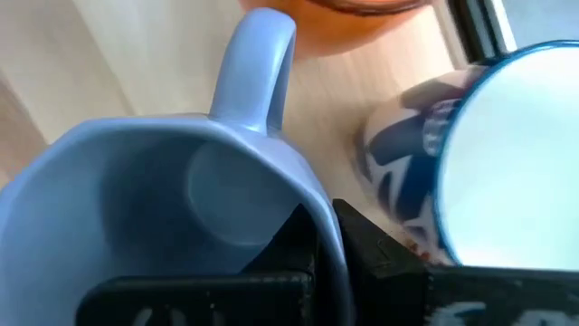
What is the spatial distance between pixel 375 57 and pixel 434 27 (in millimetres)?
44

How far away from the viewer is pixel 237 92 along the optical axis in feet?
0.269

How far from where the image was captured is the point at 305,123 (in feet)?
0.603

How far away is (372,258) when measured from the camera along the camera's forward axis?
6.5 cm

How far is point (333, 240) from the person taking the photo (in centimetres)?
7.0

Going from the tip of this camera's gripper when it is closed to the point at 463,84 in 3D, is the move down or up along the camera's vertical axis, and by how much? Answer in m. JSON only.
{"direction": "up", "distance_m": 0.042}

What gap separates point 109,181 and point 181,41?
10.6 centimetres

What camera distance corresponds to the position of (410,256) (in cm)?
6.6

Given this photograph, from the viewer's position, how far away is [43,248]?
8.2 cm

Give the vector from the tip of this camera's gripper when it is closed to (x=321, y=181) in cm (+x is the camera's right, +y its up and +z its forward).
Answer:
(0.7, 0.7, 8.1)

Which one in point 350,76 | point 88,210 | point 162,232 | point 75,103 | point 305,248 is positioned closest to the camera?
point 305,248

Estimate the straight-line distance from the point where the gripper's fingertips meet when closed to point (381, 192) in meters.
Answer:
0.031

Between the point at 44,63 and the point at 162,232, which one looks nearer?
the point at 162,232

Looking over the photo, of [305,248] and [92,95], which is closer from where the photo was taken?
[305,248]

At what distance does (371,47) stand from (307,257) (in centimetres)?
15.8

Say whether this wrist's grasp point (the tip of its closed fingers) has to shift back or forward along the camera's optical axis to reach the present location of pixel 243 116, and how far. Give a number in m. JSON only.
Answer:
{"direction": "back", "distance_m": 0.027}

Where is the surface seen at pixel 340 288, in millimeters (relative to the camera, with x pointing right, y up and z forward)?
(11, -30, 71)

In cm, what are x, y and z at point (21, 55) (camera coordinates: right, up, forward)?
(-18.6, 7.3, 19.7)

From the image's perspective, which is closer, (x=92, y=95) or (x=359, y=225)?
(x=359, y=225)

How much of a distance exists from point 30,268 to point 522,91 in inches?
5.83

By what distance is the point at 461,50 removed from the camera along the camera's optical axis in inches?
8.84

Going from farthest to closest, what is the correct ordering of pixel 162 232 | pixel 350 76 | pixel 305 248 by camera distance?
pixel 350 76 > pixel 162 232 > pixel 305 248

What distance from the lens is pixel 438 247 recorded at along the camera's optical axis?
91 mm

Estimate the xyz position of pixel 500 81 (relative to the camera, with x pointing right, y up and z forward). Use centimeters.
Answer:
(5.9, 2.4, 8.4)

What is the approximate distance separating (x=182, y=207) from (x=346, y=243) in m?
0.087

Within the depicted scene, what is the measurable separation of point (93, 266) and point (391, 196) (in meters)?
0.108

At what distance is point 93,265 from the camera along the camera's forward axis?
9.8cm
